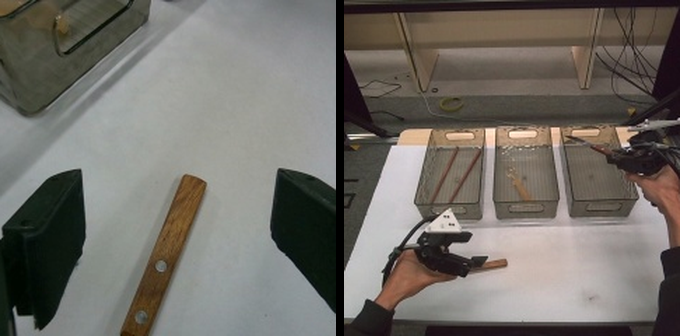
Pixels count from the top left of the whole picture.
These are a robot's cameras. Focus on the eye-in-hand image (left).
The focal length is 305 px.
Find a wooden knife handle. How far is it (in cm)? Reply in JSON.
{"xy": [165, 255], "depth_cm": 16.5}
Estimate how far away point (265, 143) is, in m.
0.223
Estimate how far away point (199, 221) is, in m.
0.187
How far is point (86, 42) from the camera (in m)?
0.211
